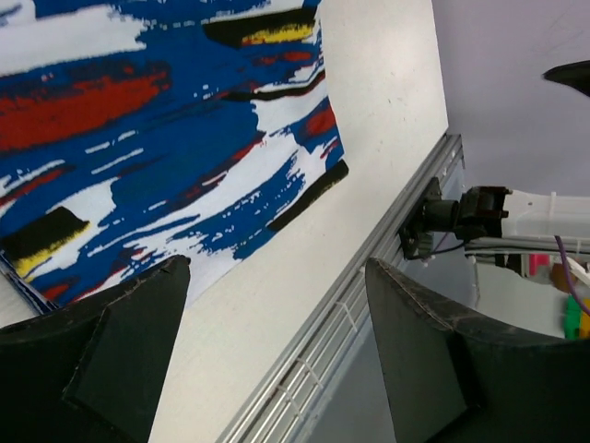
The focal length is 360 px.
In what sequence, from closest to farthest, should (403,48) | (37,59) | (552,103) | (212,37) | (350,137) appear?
1. (37,59)
2. (212,37)
3. (350,137)
4. (403,48)
5. (552,103)

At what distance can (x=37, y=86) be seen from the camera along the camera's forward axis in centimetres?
19.4

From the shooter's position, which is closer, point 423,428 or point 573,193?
point 423,428

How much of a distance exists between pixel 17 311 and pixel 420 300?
0.768 ft

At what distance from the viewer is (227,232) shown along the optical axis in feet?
1.056

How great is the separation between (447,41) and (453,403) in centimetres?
86.3

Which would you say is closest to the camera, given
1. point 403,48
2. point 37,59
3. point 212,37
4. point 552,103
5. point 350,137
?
point 37,59

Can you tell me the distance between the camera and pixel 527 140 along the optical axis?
0.799 m

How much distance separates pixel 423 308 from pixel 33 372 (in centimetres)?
8.3

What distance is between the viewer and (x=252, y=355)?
1.222ft

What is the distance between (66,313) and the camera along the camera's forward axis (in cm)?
8.7

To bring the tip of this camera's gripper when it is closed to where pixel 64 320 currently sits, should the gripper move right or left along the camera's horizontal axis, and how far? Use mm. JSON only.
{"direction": "left", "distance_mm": 45}

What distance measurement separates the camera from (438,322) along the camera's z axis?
81 mm

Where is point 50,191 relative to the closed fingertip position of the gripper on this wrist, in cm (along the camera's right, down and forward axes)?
(-13.2, -3.6, 5.7)

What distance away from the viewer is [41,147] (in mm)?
198

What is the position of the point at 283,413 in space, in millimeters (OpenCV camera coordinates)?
(-5, 220, 422)

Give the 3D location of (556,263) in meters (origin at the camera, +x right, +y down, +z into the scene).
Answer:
(1.192, 0.171, 1.590)

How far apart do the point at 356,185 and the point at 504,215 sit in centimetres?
27.0

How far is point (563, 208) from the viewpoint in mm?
543

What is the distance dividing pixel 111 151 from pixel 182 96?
68 mm

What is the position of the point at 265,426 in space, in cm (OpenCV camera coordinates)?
(-2.6, 22.4, 40.0)

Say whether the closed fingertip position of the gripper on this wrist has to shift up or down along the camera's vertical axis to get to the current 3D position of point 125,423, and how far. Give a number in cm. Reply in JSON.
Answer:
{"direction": "down", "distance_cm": 3.6}

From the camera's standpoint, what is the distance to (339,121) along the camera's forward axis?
471 millimetres

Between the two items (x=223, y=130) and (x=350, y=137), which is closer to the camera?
(x=223, y=130)

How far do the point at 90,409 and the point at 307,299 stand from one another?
1.220 feet

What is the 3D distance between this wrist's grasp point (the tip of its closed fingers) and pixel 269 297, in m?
0.248

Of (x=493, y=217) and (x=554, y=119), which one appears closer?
(x=493, y=217)
